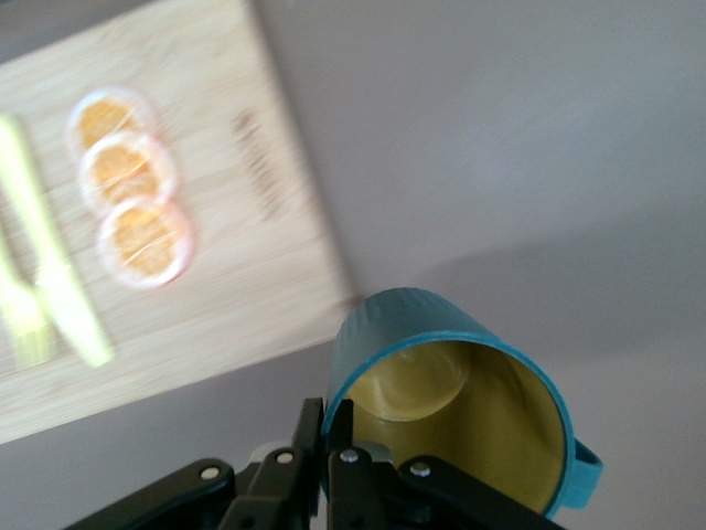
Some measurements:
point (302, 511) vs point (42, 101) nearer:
Point (302, 511).
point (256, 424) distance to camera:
30 cm.
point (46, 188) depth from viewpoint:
27 cm.
